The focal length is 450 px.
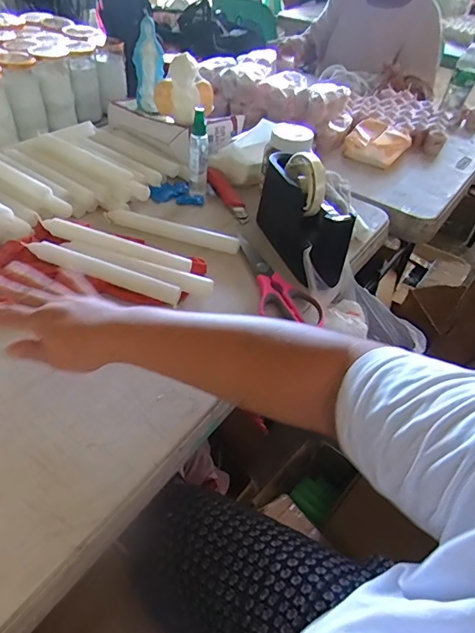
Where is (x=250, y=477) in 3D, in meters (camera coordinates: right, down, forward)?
(0.027, 0.351, 0.977)

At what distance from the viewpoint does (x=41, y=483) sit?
14.88 inches

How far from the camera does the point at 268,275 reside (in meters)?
0.592

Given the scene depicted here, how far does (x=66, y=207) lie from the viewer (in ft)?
2.034

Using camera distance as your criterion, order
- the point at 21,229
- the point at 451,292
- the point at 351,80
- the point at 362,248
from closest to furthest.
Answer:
the point at 21,229 < the point at 362,248 < the point at 351,80 < the point at 451,292

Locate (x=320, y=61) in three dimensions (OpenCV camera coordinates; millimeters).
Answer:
(315, -962, 1677)

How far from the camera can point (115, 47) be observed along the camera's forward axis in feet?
3.254

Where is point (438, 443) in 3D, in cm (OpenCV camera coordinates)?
(11.6, 7.3, 26.0)

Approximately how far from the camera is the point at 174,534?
53.2cm

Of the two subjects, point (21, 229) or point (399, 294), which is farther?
point (399, 294)

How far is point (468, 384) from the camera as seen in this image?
284 mm

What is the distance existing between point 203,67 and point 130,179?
1.483ft

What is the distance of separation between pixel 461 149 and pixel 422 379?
0.947 meters

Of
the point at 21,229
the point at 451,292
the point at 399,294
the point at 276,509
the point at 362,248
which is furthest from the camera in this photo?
the point at 399,294

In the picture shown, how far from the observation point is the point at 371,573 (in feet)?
1.560

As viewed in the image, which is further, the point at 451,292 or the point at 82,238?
the point at 451,292

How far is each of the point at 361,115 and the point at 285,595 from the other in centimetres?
95.4

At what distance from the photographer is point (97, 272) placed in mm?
546

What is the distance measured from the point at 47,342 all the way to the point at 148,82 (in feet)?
2.036

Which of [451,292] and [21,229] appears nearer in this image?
[21,229]

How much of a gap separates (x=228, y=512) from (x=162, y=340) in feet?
0.881

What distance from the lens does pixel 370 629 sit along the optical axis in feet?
0.717

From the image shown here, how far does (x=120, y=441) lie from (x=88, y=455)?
1.17 inches
